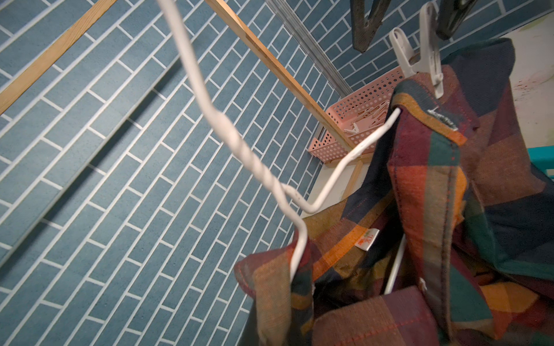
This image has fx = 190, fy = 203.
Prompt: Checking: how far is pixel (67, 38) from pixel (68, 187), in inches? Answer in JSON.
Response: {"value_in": 10.3}

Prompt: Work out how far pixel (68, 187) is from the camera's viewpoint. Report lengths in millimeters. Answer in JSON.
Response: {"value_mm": 396}

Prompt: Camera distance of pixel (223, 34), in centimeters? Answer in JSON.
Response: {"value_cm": 56.3}

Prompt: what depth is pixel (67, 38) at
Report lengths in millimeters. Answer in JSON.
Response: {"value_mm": 282}

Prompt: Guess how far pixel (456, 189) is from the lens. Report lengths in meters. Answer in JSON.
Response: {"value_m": 0.102}

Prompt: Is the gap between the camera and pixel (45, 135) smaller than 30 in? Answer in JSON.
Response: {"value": true}

